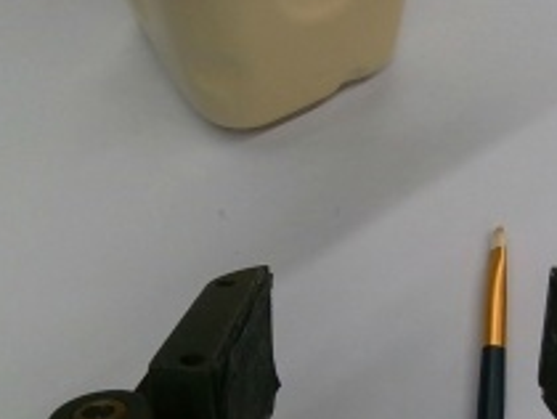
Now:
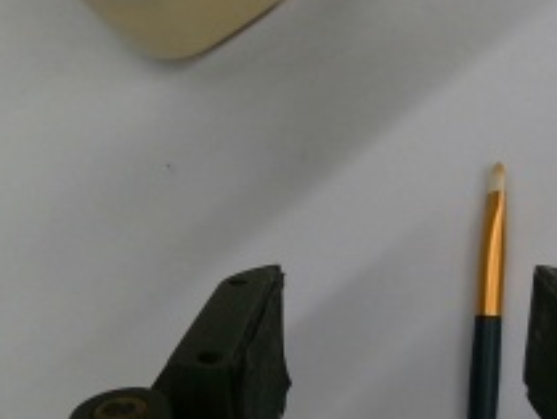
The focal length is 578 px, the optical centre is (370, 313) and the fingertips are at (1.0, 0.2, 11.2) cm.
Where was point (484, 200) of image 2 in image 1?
[487, 255]
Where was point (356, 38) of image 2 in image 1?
[389, 127]
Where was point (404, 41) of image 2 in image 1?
[427, 132]
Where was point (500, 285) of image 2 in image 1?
[503, 321]
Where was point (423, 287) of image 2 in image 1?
[434, 323]
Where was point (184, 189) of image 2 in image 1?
[230, 232]
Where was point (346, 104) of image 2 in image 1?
[376, 175]
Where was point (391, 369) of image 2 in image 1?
[402, 394]
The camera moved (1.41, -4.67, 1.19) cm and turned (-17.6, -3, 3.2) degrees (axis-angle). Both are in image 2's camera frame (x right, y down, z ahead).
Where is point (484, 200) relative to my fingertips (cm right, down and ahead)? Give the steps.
Same point in image 1: (487, 255)
Lens distortion: small
With the camera's turn undone = (487, 255) rotated by (17.6, 3, -3.2) degrees = (522, 53)
Disparity in y = 53 - 200 = -147 px
Pixels from centre = 53 - 313 = -260 px
Depth = (focal length · move down - pixels from centre · move ahead) / disparity = (578 · (-4.67) - (-260) · 1.19) / (-147) = (-2699.26 - (-309.4)) / (-147) = -2389.86 / (-147) = 16.3 cm
Right of the camera = (x - centre x) · depth / focal length = (484 - 370) · 16.3 / 578 = 3.2 cm
Down from the camera = (y - centre y) · depth / focal length = (200 - 313) · 16.3 / 578 = -3.2 cm
From the fingertips = (right, down, depth) - fingertips = (3.2, -3.2, 16.3) - (1.0, 0.2, 11.2) = (2.2, -3.4, 5.1) cm
Between the fingers? no
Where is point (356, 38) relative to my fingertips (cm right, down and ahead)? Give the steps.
Same point in image 1: (389, 127)
Lens distortion: small
With the camera's turn undone = (389, 127) rotated by (17.6, 3, -3.2) degrees = (408, -101)
Disparity in y = -101 - 38 = -139 px
Pixels from centre = -101 - 313 = -414 px
Depth = (focal length · move down - pixels from centre · move ahead) / disparity = (578 · (-4.67) - (-414) · 1.19) / (-139) = (-2699.26 - (-492.66)) / (-139) = -2206.6 / (-139) = 15.9 cm
Right of the camera = (x - centre x) · depth / focal length = (356 - 370) · 15.9 / 578 = -0.4 cm
Down from the camera = (y - centre y) · depth / focal length = (38 - 313) · 15.9 / 578 = -7.6 cm
From the fingertips = (right, down, depth) - fingertips = (-0.4, -7.6, 15.9) - (1.0, 0.2, 11.2) = (-1.4, -7.8, 4.7) cm
Between the fingers? no
